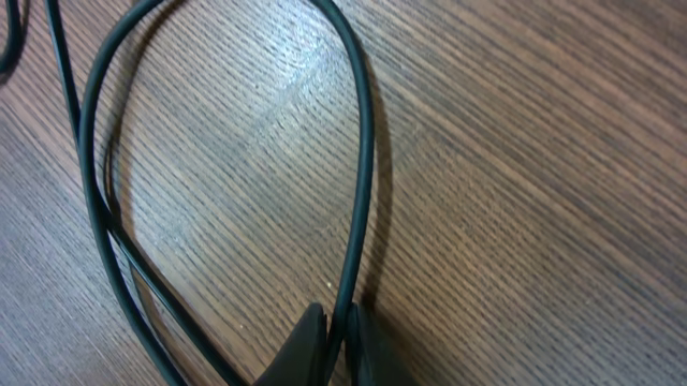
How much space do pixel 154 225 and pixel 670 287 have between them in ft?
0.49

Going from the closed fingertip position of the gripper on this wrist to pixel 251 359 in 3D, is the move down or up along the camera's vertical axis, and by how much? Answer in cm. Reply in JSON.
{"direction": "down", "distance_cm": 1.9}

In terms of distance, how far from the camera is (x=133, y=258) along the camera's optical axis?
11.9 cm

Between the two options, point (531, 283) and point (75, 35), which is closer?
point (531, 283)

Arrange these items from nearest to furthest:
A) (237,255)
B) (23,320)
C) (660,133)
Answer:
(660,133) → (237,255) → (23,320)

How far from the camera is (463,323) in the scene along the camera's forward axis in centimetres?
9.5

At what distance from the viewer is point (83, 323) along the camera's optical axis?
127mm

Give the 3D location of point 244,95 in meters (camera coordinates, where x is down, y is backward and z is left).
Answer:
(-0.031, -0.110, 0.030)

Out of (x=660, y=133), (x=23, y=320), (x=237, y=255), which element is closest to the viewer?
(x=660, y=133)

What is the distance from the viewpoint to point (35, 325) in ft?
0.43

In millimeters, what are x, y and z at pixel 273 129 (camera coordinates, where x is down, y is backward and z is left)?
(-20, -108, 21)

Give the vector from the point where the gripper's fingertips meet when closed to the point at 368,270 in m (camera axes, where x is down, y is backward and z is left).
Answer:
(-0.012, -0.006, -0.009)

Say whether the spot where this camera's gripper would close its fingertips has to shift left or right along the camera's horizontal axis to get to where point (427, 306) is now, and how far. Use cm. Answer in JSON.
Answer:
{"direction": "right", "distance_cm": 2.5}

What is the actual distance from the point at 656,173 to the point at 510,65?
4.4 centimetres

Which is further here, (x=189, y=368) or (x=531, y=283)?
(x=189, y=368)

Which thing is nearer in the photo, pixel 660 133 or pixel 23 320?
pixel 660 133

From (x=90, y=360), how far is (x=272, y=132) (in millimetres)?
108

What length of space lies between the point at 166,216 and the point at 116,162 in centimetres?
2.8

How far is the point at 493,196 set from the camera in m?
0.09

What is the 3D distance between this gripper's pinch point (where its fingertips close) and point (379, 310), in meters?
0.01

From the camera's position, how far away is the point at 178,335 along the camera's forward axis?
11.7cm

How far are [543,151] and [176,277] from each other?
0.388 ft

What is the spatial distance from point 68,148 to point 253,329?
9.6 cm

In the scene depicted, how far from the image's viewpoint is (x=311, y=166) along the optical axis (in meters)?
0.10

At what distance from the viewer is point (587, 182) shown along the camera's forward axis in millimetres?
88

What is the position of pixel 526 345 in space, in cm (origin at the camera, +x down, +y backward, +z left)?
(4.1, -9.2, -5.0)

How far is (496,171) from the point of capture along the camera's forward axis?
3.66 inches
